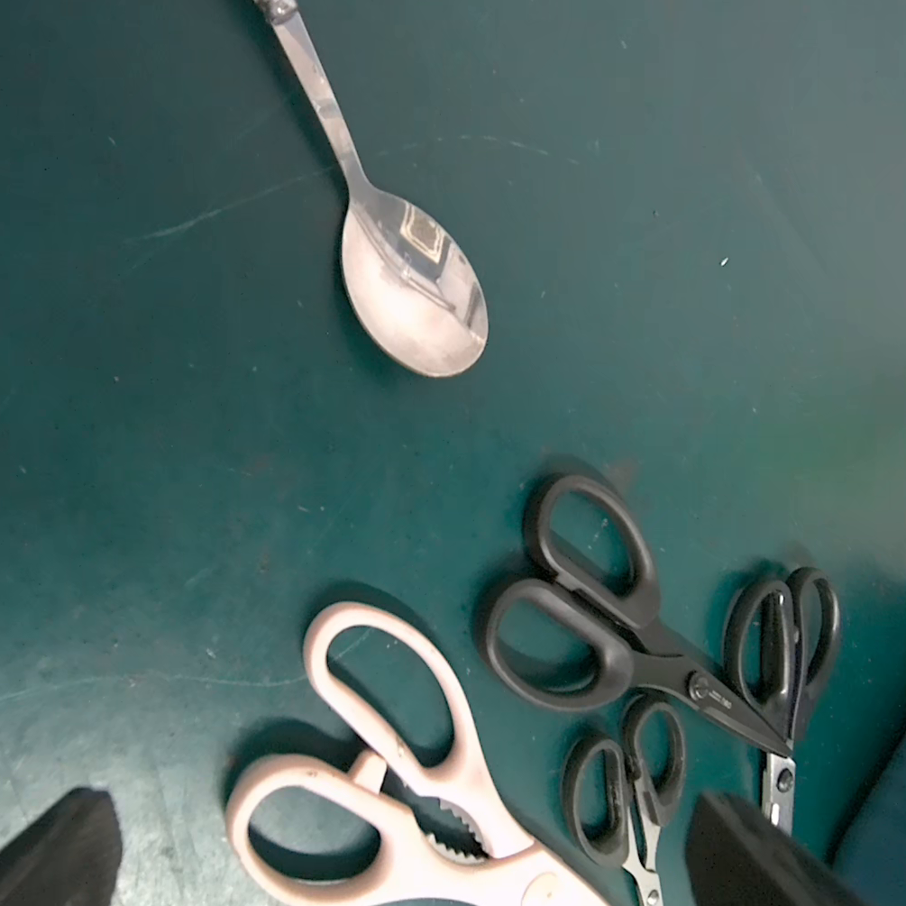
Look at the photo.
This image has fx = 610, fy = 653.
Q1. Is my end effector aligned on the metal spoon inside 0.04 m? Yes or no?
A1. No

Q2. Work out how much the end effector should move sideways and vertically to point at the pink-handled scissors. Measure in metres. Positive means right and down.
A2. [0.037, 0.111]

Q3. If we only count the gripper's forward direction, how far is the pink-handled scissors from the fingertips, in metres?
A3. 0.060

